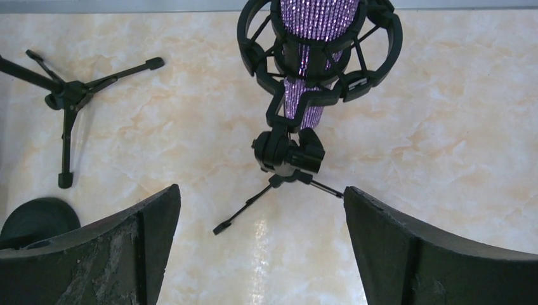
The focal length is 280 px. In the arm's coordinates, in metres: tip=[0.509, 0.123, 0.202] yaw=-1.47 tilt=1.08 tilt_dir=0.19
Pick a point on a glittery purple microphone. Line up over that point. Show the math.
Glittery purple microphone: pixel (313, 19)
Spot straight below the gripper: (288, 202)
Error right in the image ≈ 0.031 m
Error up in the image ≈ 0.084 m
Image right, in the arm's axes = (cos(yaw), sin(yaw)) = (cos(-1.47), sin(-1.47)) = (0.101, -0.995)
Image up, in the arm's axes = (-sin(yaw), cos(yaw)) = (0.995, 0.101)
Move = error right × image right + error up × image up = 0.031 × (0.101, -0.995) + 0.084 × (0.995, 0.101) = (0.087, -0.022) m
New position = tip + move = (0.509, 0.123) + (0.087, -0.022) = (0.596, 0.101) m
Length of the move = √(0.087² + (-0.022)²) = 0.090 m
Lined up before moving (within 0.02 m)? 0.090 ≥ 0.02, so no
